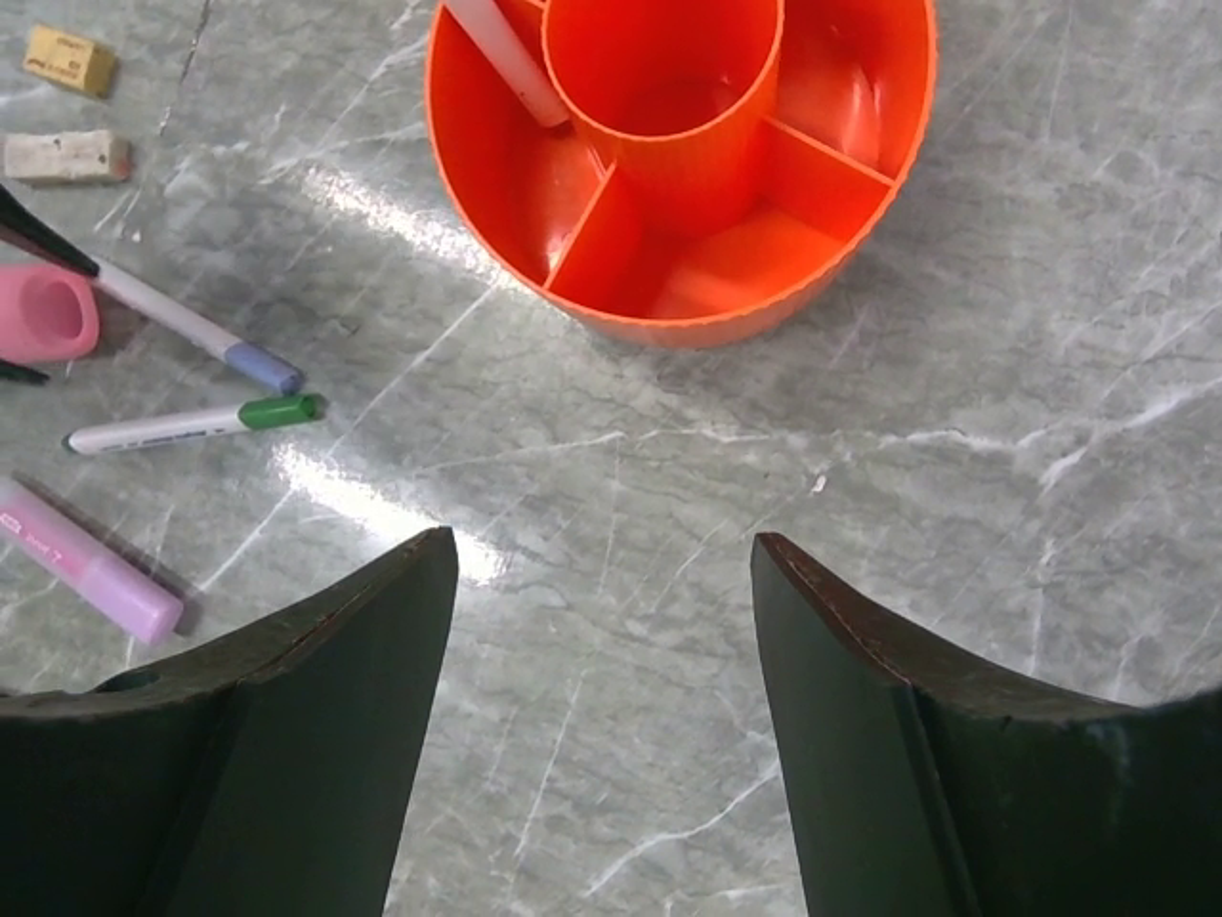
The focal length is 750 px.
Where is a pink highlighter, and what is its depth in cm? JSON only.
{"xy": [58, 543], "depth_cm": 33.8}
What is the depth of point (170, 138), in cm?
34.4
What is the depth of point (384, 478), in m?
0.330
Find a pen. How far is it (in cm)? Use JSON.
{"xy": [273, 411], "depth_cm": 32.7}
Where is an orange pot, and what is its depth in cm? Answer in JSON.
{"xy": [739, 144], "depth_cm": 20.9}
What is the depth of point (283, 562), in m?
0.338
